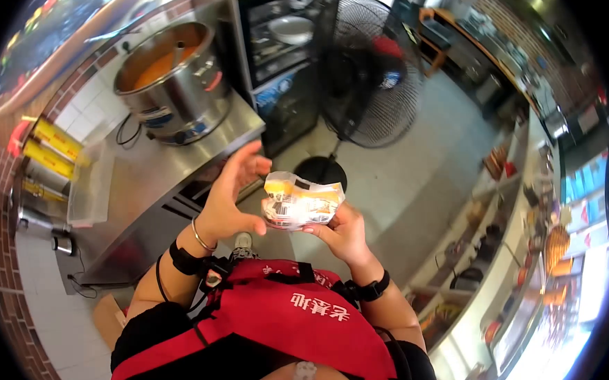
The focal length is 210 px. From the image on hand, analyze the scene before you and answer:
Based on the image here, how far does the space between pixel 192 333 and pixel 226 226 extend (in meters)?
0.144

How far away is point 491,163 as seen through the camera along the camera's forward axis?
1.615m

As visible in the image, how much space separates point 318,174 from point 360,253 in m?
1.203

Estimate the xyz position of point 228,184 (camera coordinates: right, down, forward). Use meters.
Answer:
(-0.103, -0.007, 0.274)

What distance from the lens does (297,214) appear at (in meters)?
0.271

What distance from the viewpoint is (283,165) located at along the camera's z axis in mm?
1556

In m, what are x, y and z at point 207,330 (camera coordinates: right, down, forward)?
(-0.101, 0.150, 0.172)

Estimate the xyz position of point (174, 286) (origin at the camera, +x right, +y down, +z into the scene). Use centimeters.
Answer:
(-20.2, 15.2, 26.2)

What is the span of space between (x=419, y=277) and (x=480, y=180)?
3.913 ft

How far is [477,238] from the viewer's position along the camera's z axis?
1041 mm

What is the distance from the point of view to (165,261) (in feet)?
0.877

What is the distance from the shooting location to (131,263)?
1140 millimetres

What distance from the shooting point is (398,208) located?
163.4 centimetres

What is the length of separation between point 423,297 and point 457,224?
793mm

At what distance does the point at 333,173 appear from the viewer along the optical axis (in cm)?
151.0

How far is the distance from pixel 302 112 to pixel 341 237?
1360 mm

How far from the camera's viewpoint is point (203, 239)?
10.87 inches
